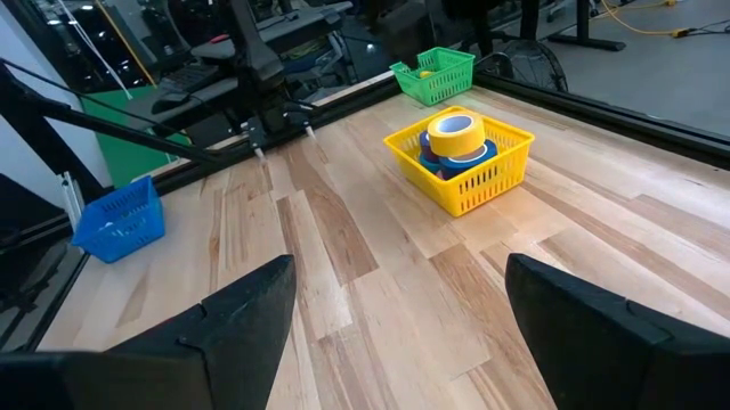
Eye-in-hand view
**Question:** How far off are the gripper fingertips from the yellow basket at (497,160)? Round it.
**Answer:** 29 cm from the fingertips.

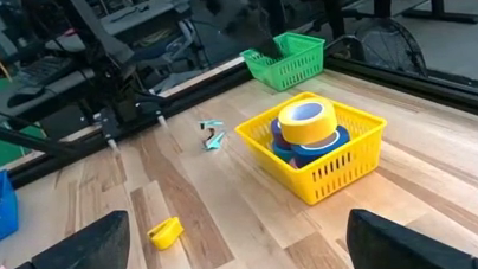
**Question:** How far off are the gripper fingertips from the yellow basket at (325,159)? Round it.
**Answer:** 28 cm from the fingertips.

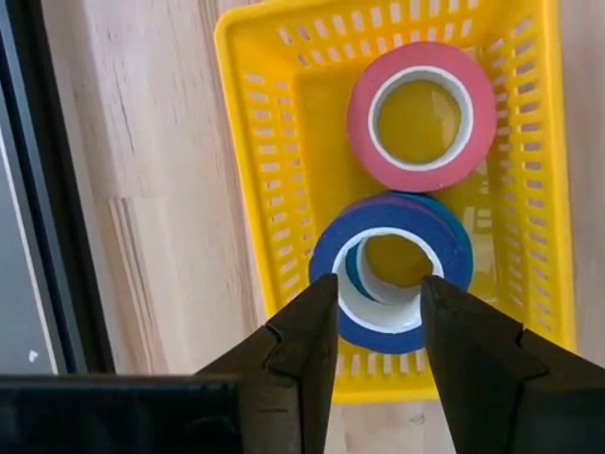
**Question:** How far off are the gripper fingertips from the pink roll at (421,114)? Round it.
**Answer:** 11 cm from the fingertips.

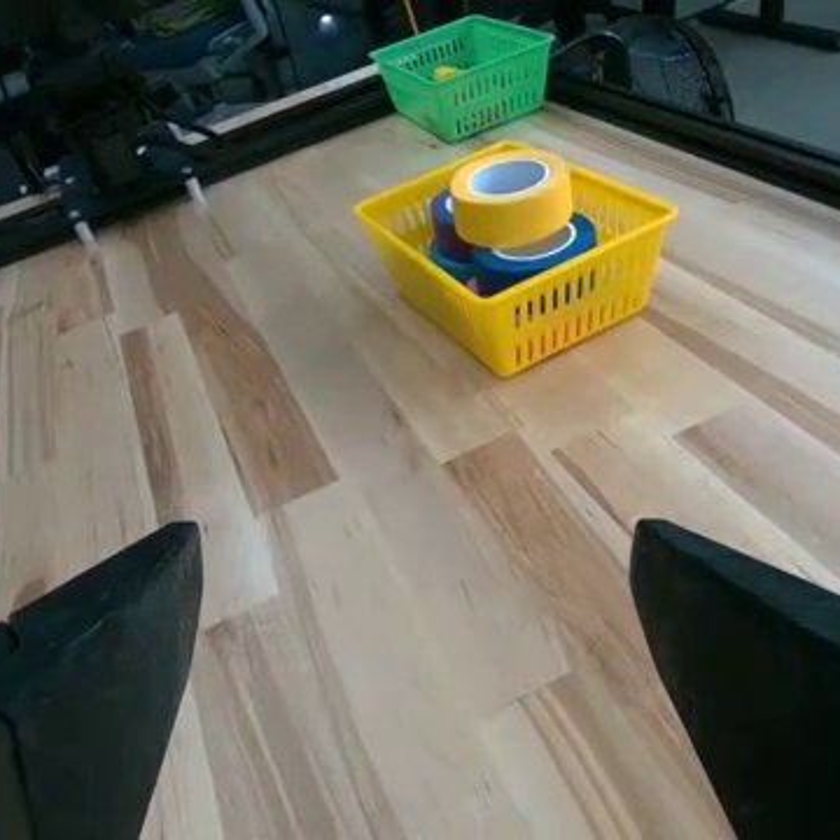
**Question:** How far off are the gripper fingertips from the top roll at (514,199)? Round it.
**Answer:** 29 cm from the fingertips.

